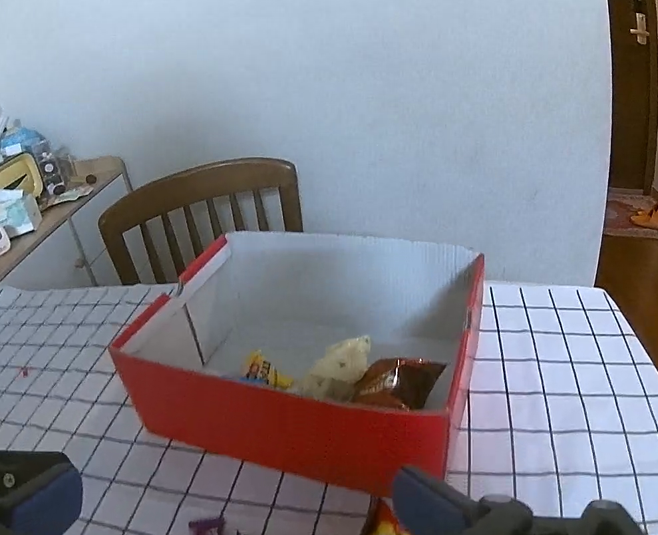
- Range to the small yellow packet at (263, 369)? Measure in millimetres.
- Approximately 445mm.
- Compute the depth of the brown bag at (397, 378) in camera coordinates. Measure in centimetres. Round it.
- Approximately 39cm.
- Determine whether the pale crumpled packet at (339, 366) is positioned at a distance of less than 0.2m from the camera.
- No.
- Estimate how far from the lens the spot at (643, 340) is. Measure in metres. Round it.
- Approximately 1.59m.
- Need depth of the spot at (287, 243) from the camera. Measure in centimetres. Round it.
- Approximately 51cm.
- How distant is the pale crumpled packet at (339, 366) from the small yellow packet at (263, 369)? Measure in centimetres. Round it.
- Approximately 8cm.
